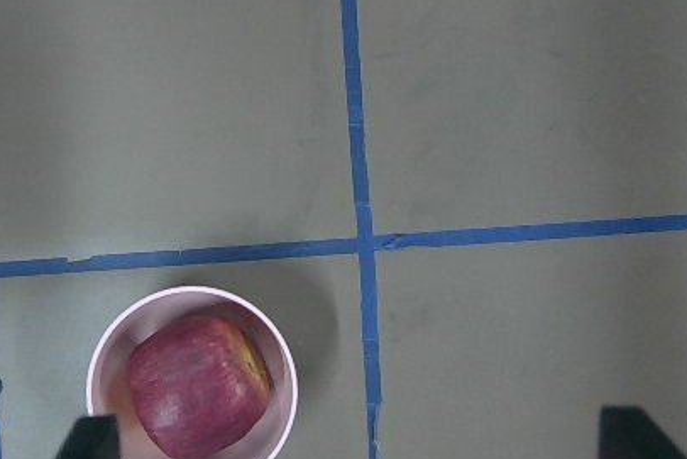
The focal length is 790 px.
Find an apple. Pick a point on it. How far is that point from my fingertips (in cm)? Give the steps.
Where the fingertips would meet: at (354, 429), depth ≈ 16.0 cm
Apple: at (197, 376), depth ≈ 45.5 cm
Ahead = object depth - fingertip depth = 45.5 - 16.0 = 29.5 cm
Right of the fingertips ≈ -6.9 cm
Down from the fingertips ≈ 7.5 cm
Straight-line distance = √(ahead² + right² + down²) = √(29.5² + (-6.9)² + 7.5²) = 31.2 cm
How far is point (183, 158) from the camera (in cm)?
49.9
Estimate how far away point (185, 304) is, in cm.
48.4
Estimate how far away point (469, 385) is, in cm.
50.3
